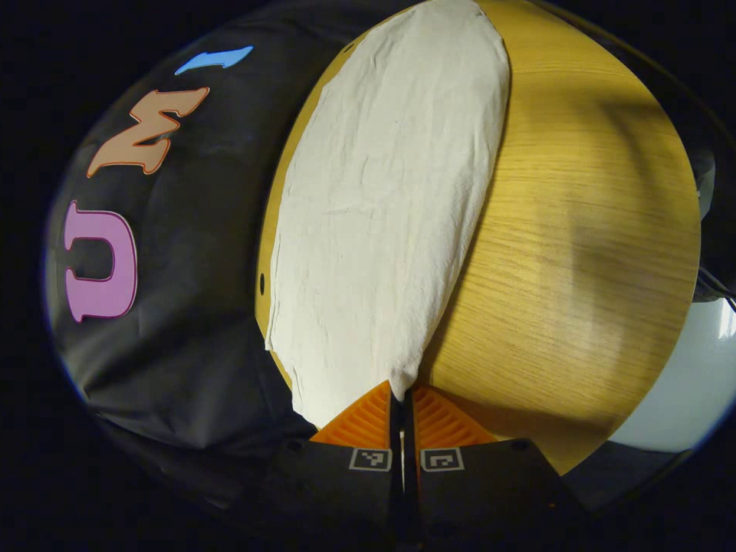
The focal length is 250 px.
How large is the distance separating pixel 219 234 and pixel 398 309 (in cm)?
54.7

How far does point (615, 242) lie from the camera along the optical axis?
50mm

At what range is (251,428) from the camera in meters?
0.496

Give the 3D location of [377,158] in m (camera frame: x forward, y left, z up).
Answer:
(0.165, -0.004, 0.100)

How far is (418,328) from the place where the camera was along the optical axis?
119 mm

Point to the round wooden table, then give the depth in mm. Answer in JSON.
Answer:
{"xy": [576, 252], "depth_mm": 64}

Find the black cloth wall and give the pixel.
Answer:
(185,307)

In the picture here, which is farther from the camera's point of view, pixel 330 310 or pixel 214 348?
pixel 214 348

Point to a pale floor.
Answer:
(690, 383)

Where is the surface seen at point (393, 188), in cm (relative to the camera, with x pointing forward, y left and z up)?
(14.8, -1.5, 6.3)

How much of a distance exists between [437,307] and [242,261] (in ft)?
1.928

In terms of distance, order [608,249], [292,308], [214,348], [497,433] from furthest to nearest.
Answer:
[214,348] > [292,308] > [497,433] > [608,249]

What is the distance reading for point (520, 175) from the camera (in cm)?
8.1

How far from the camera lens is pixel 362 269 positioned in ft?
0.569

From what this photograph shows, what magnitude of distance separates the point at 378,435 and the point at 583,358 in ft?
0.283

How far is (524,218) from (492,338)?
60 mm

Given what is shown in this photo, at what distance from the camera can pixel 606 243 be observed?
54 mm

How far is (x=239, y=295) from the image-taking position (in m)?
0.583

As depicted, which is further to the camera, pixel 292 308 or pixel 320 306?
pixel 292 308

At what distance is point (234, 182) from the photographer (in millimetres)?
498
